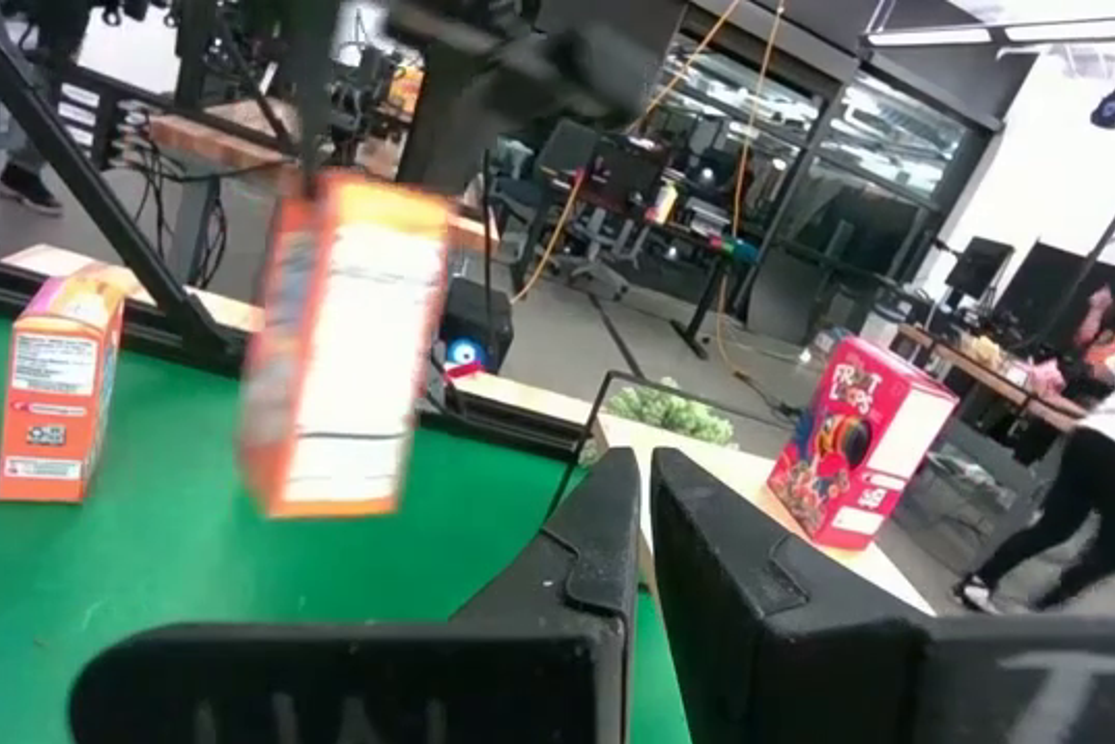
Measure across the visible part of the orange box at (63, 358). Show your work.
Real size ≈ 13.8 cm
Edge pixels: (48, 499), (72, 277)
Size in the image = √((72 - 48)² + (499 - 277)²) = 223 px
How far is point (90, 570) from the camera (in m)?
0.381
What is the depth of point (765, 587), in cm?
6.4
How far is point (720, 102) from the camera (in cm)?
454.3
